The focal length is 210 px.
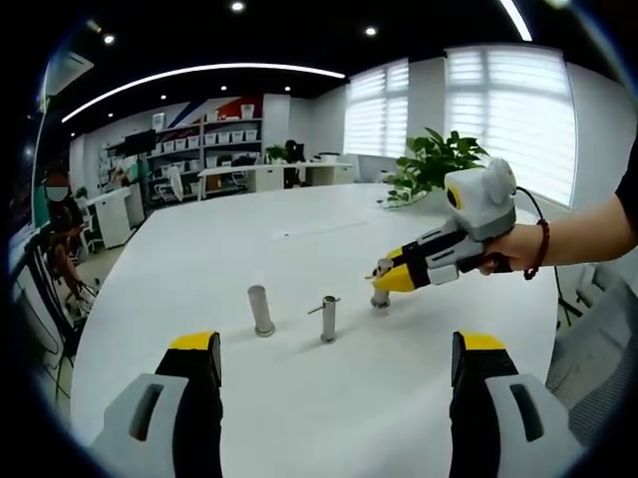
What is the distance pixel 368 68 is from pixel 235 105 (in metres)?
3.384

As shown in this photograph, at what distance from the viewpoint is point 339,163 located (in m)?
3.291

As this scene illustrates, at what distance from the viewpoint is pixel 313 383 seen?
17.7 cm

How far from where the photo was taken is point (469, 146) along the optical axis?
659mm

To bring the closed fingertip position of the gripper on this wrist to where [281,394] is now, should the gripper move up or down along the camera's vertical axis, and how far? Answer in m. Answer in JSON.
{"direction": "down", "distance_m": 0.089}

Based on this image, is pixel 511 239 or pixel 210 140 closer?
pixel 511 239

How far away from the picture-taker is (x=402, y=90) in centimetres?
269.4

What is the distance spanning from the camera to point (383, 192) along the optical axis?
3.651 ft

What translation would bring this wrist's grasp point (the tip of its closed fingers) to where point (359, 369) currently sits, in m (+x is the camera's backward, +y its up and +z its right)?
(-0.079, -0.078, 0.026)

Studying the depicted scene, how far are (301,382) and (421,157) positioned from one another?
0.924m

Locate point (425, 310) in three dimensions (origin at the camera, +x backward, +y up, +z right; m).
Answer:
(-0.281, -0.101, 0.139)

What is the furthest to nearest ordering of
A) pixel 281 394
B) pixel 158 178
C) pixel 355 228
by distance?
1. pixel 158 178
2. pixel 355 228
3. pixel 281 394

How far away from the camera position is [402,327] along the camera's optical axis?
0.828ft

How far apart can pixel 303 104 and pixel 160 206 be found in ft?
14.899

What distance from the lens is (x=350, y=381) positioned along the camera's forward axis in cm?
18.0

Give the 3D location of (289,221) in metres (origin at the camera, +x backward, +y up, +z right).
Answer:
(-0.611, 0.061, -0.124)

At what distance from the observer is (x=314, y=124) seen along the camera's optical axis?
5.355 meters

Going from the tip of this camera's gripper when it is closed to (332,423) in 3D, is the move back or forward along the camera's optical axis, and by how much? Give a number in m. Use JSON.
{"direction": "forward", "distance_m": 0.020}

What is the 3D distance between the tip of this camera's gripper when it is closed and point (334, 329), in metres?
0.119

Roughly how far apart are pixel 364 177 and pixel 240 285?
1.580 m

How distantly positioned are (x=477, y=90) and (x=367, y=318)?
2.942 m

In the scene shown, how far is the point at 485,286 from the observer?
32.8 cm

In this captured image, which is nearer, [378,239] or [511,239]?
[511,239]

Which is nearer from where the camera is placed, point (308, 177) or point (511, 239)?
point (511, 239)

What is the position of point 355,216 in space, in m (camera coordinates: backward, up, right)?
(-0.675, 0.083, 0.077)

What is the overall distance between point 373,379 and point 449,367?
0.093 meters

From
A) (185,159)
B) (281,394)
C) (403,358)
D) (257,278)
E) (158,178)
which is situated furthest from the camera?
(185,159)
